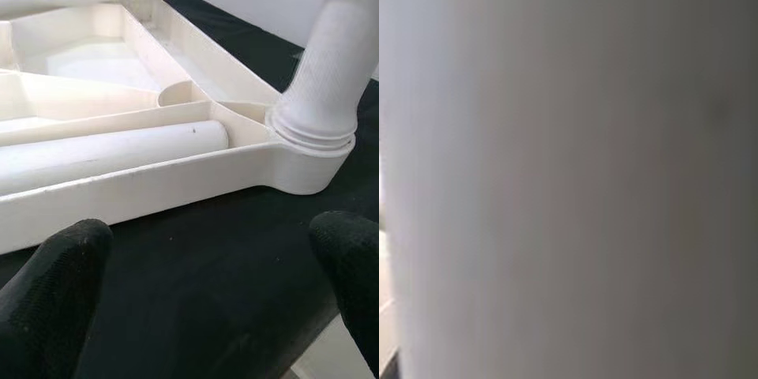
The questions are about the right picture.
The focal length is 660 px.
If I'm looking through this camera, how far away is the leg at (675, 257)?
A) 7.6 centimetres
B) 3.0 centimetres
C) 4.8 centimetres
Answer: C
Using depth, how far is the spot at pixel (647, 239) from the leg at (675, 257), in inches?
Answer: 0.1 inches
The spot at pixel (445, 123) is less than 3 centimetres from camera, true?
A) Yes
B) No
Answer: B
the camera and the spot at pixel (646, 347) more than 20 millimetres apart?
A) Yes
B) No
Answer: A
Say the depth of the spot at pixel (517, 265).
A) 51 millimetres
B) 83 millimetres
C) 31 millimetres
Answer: A
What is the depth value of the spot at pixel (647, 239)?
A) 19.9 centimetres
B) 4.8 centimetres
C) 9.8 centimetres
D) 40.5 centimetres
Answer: B
